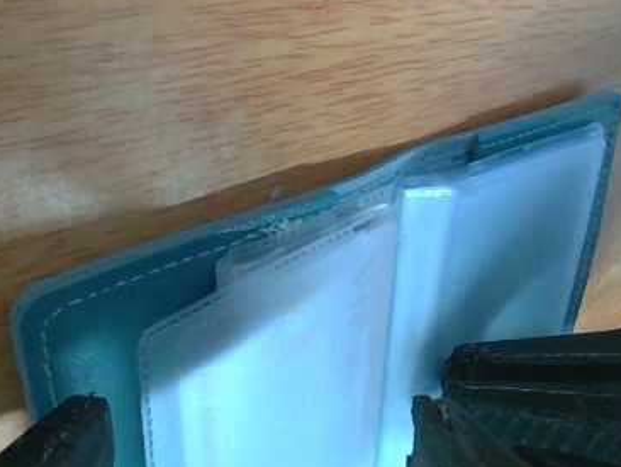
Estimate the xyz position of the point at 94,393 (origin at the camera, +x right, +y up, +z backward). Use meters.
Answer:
(-0.032, -0.024, -0.097)

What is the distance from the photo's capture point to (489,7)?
136mm

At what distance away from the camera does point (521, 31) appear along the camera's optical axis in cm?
14.7

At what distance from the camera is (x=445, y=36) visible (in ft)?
0.430

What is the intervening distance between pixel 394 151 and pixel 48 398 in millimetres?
79

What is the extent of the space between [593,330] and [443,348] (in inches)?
4.42

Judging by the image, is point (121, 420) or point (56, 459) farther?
point (121, 420)

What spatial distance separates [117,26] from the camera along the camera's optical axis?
0.086 metres

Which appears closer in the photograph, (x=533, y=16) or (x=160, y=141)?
(x=160, y=141)

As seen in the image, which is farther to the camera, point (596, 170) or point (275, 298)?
point (596, 170)

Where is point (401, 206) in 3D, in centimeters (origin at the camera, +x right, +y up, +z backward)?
(1.7, 0.5, -13.0)

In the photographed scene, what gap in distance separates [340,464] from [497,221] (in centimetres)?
6.2

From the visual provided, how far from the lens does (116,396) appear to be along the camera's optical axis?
100 mm

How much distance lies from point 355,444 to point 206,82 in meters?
0.088

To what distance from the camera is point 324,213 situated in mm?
117

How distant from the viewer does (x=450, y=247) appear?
14.1 cm

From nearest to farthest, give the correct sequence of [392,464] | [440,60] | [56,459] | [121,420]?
1. [56,459]
2. [121,420]
3. [440,60]
4. [392,464]

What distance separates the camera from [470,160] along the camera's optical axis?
0.473 ft

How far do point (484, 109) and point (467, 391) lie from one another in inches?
2.42

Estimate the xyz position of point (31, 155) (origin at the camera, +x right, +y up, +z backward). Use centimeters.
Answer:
(-3.7, 1.0, -8.5)

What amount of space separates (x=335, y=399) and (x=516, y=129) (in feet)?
0.234

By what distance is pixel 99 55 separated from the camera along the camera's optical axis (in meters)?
0.086

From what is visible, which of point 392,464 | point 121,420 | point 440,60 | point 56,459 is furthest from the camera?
point 392,464
